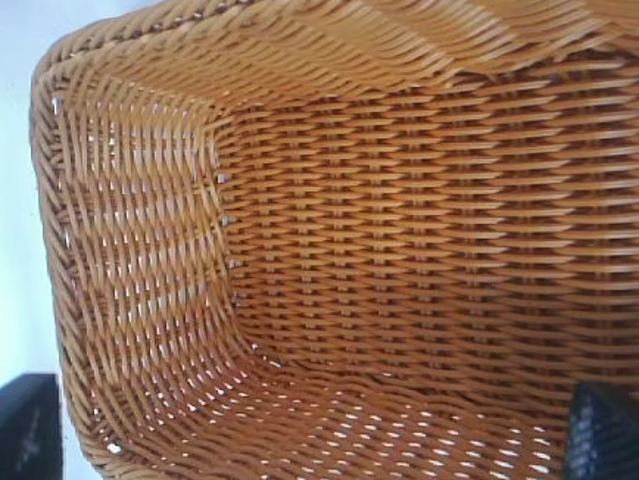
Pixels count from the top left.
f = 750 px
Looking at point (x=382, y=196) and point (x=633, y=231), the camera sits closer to point (x=633, y=231).
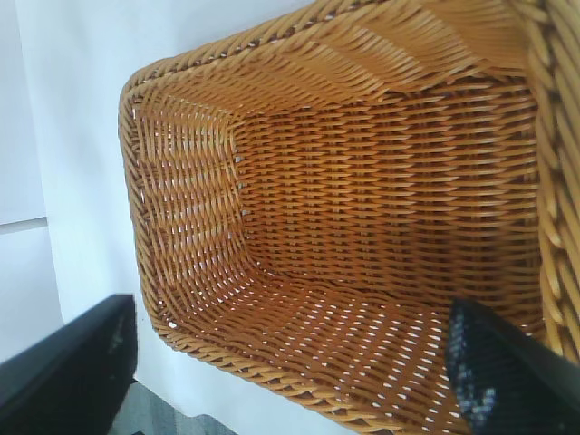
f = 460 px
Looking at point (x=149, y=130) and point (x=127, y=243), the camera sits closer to point (x=149, y=130).
